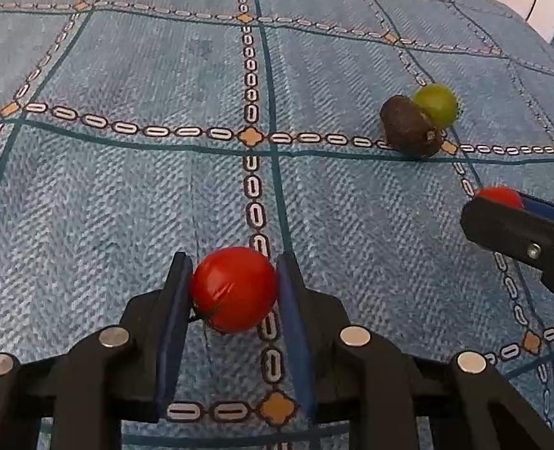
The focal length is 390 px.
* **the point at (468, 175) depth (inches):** 8
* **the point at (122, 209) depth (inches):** 6
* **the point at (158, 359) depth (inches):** 3
